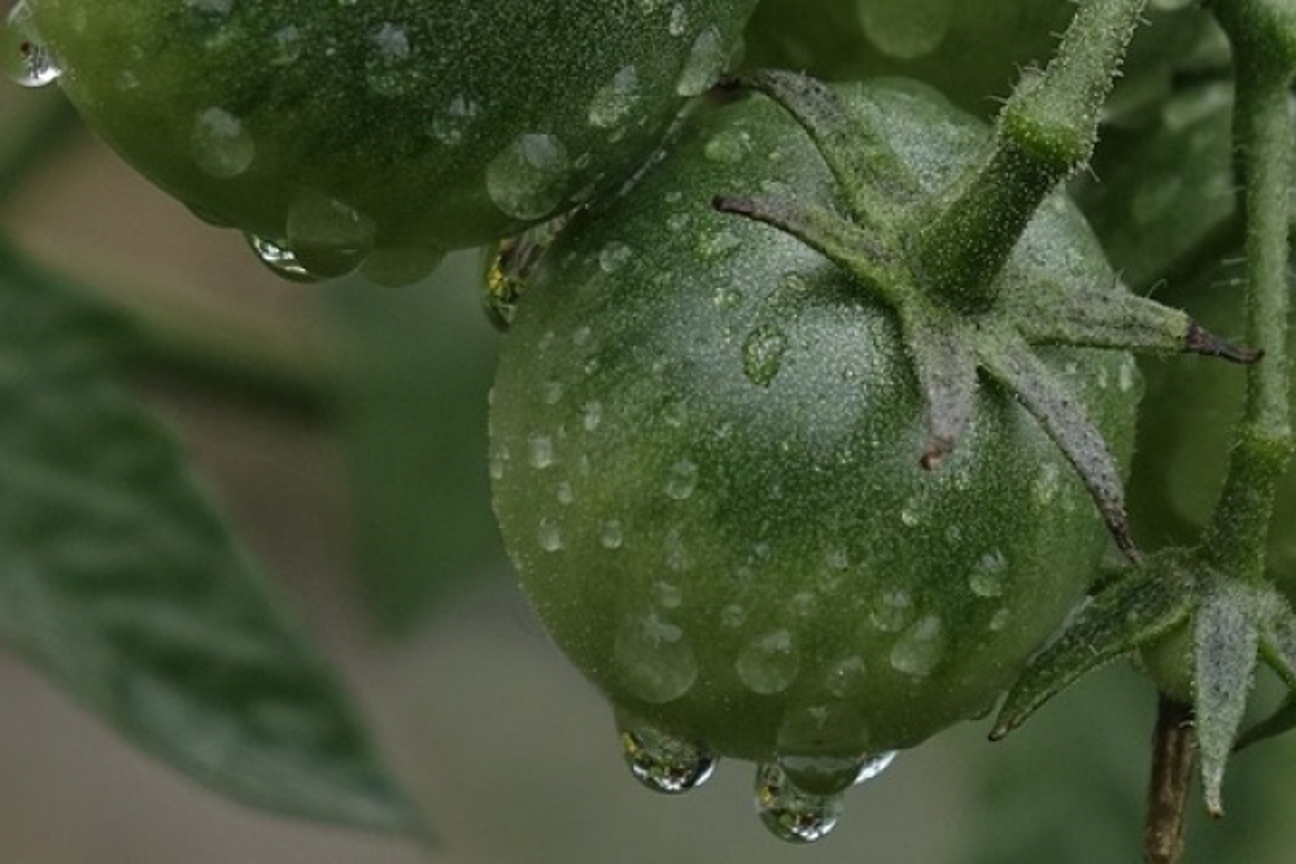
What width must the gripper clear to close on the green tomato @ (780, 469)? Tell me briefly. Just about 3.3 centimetres.
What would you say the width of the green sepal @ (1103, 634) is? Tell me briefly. 0.3 centimetres, roughly.
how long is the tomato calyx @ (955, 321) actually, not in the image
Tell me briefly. That's around 3.2 centimetres.
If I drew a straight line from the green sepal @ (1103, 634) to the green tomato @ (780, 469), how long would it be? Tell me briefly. approx 2.0 centimetres
